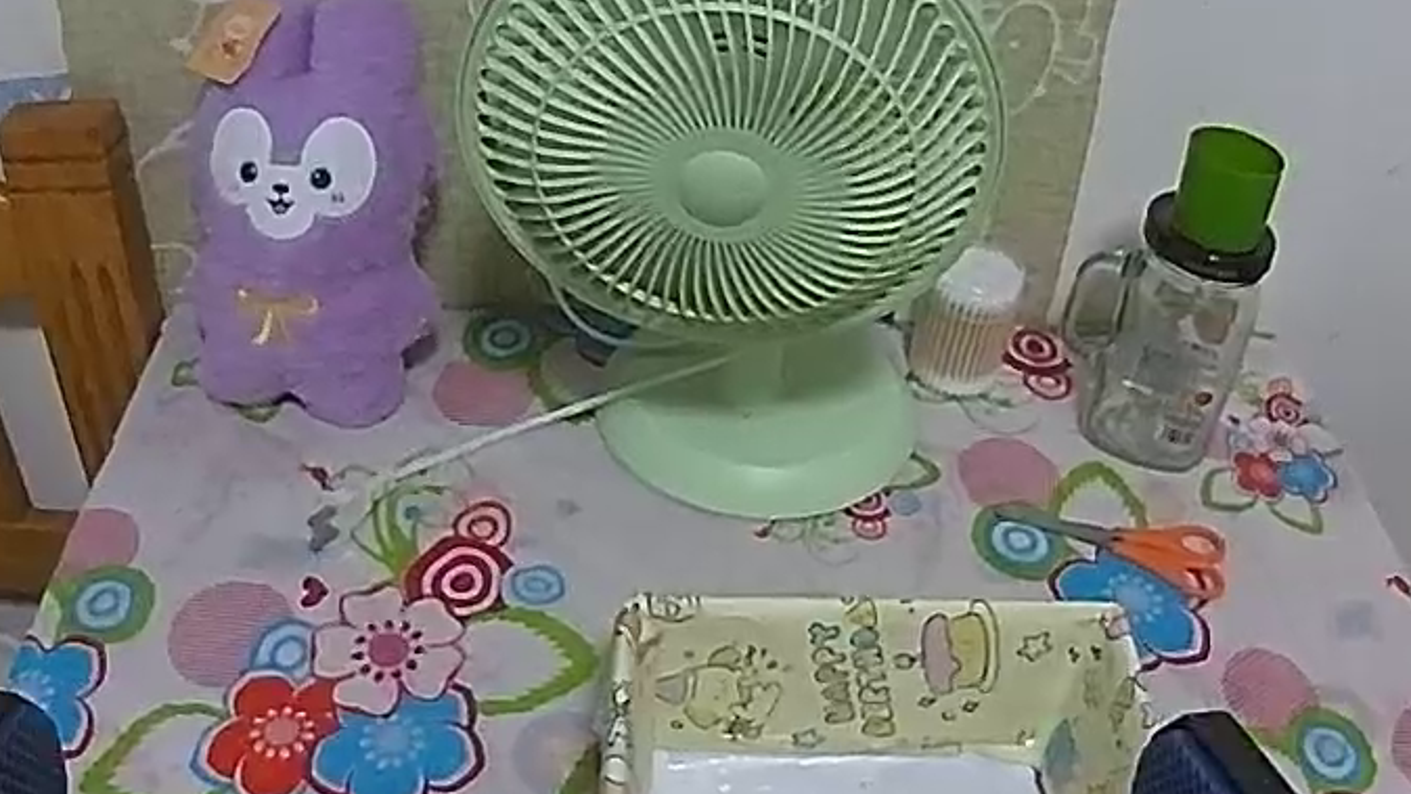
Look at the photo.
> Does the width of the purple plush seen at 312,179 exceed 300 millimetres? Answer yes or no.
no
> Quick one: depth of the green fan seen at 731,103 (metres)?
0.459 metres, roughly.
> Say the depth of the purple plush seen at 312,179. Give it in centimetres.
It's 63.7 centimetres away.
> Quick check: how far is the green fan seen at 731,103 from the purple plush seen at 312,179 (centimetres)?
Approximately 26.1 centimetres.
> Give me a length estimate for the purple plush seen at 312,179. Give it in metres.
0.221 metres or so.
